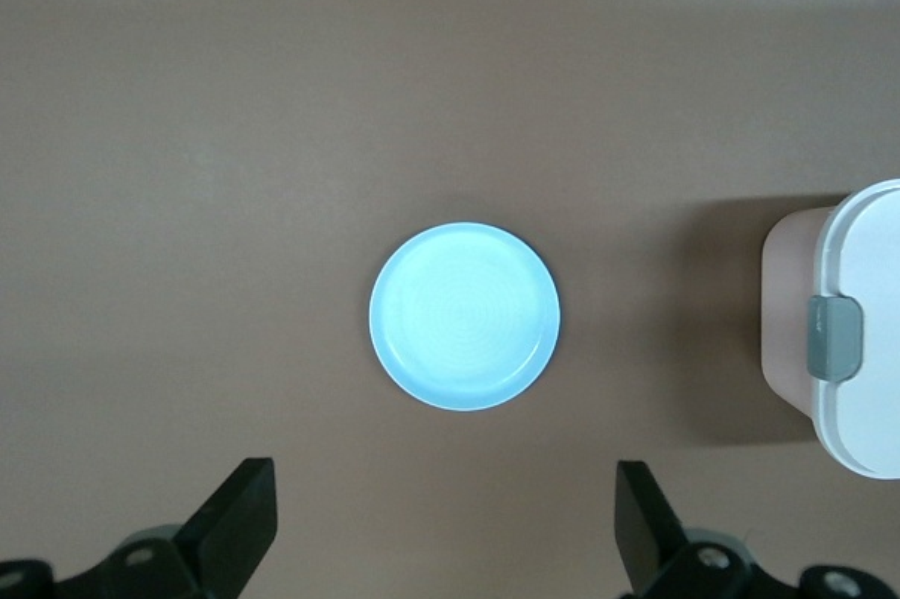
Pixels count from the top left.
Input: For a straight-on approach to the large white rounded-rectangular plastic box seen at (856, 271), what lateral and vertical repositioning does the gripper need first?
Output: right 29.2 centimeters, then up 4.1 centimeters
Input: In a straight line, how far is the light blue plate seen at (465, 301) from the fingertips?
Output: 41.2 centimeters
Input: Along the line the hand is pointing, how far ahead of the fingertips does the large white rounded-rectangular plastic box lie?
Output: 27.3 centimeters
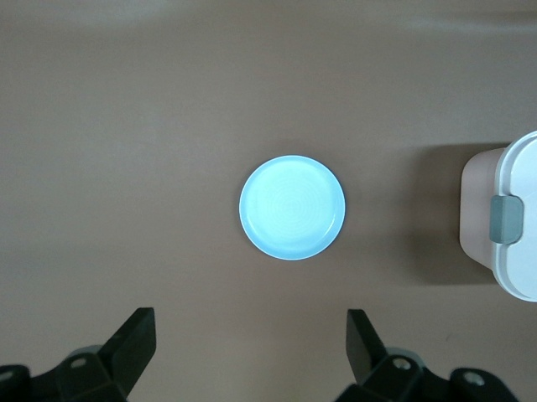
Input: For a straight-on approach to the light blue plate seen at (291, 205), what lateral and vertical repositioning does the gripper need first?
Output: right 4.6 centimeters, then up 2.3 centimeters
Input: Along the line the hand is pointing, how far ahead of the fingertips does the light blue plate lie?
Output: 42.4 centimeters
